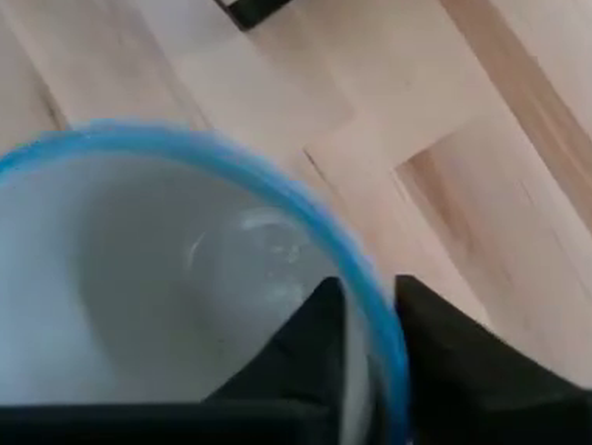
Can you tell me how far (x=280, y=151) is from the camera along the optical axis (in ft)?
0.58

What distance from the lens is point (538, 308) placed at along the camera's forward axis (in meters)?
0.17

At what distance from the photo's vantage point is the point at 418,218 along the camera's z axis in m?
0.17

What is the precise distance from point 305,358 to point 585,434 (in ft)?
0.12

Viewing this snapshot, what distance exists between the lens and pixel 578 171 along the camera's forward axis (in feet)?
0.53

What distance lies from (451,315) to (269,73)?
0.392 feet

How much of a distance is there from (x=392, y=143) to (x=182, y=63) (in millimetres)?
80

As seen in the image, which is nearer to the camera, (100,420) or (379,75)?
(100,420)

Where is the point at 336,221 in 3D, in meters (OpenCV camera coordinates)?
(0.014, 0.000, 0.176)

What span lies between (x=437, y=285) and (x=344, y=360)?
0.10m

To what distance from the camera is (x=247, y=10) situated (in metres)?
0.17

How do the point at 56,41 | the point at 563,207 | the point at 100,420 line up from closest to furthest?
1. the point at 100,420
2. the point at 563,207
3. the point at 56,41

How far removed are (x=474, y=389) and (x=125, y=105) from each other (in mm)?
163

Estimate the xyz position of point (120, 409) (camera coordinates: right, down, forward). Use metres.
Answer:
(-0.012, 0.013, 0.037)

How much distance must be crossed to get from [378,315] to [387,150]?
10.4 cm

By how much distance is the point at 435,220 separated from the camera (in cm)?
17.1

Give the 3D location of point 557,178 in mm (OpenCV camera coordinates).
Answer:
(87, -15, 164)

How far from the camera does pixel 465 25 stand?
16.5cm

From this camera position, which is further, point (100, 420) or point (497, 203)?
point (497, 203)

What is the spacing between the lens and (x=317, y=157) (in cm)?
17.6

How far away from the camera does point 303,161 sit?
0.18 metres

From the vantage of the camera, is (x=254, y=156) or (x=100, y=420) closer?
(x=100, y=420)

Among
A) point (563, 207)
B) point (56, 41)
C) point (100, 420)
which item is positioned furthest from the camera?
point (56, 41)
